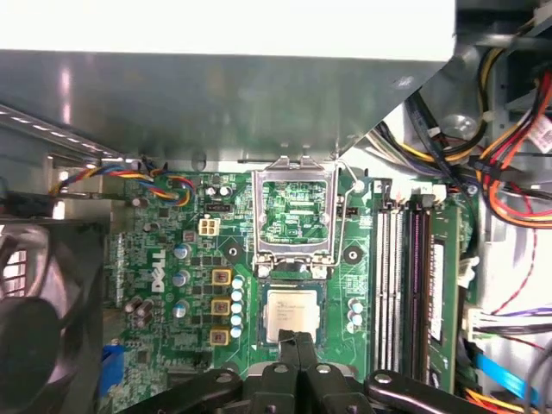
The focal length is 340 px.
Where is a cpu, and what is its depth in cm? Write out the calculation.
Location: (292, 315)
Edge pixels: (266, 316), (319, 316)
Span in the image = 319 - 266 = 53 px
Actual span ≈ 3.3 cm
Distance = focal length × actual span / span in the image = 340 × 3.3 / 53 = 21.2 cm
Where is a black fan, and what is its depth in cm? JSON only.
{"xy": [43, 328], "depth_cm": 12.2}
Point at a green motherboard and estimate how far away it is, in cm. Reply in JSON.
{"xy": [358, 279], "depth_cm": 21.5}
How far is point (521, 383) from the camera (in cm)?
16.6
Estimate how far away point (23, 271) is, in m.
0.159
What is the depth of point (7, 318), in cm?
10.8
